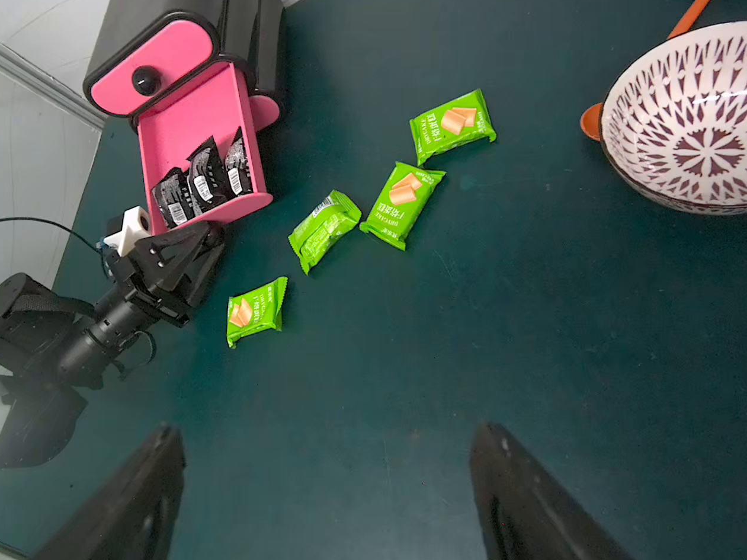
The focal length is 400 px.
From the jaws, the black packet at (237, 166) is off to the left as seen in the photo.
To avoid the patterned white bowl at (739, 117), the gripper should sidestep left.
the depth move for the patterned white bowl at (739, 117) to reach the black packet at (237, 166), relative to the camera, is farther
